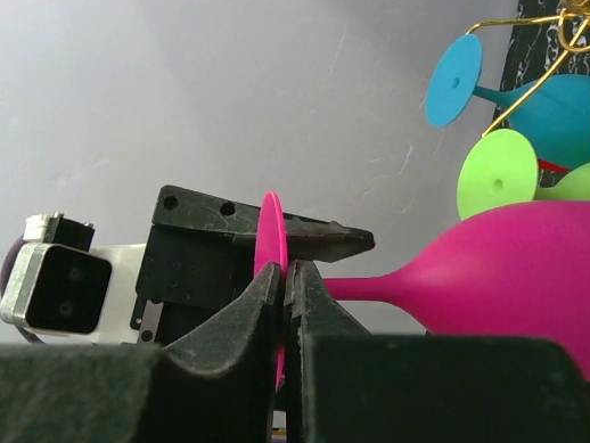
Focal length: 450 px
Which of pixel [334, 49] and pixel [163, 236] is the camera farther from?

pixel [334, 49]

How much distance separates the camera from pixel [49, 267]? Measure in cm.

about 22.4 centimeters

the depth at pixel [475, 17]? Measure in cm.

about 85.8 centimeters

Which sits in front relative to the camera, pixel [582, 85] or pixel [165, 425]?

pixel [165, 425]

What's the distance to pixel [576, 78] from the camera position? Measure in cm.

about 35.7 centimeters

